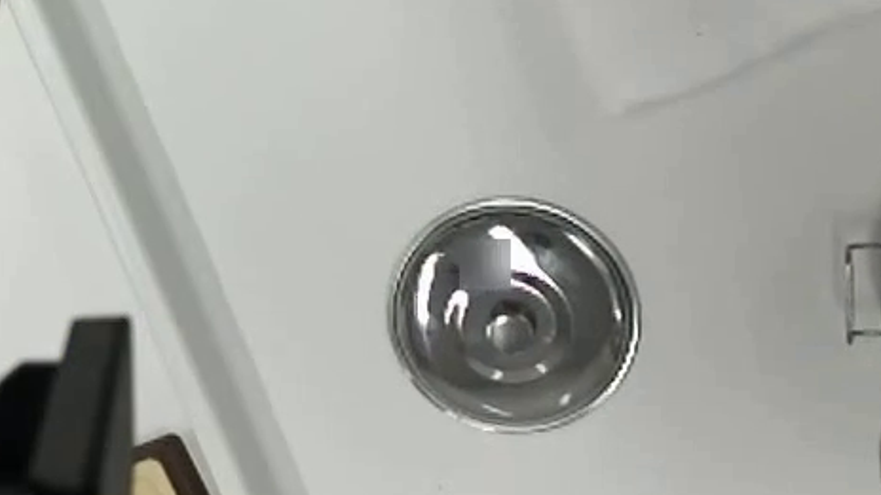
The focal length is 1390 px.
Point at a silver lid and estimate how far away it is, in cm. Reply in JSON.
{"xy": [515, 302], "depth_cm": 53.5}
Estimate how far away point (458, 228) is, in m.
0.534
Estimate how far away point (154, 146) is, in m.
0.562
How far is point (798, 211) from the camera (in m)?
0.498
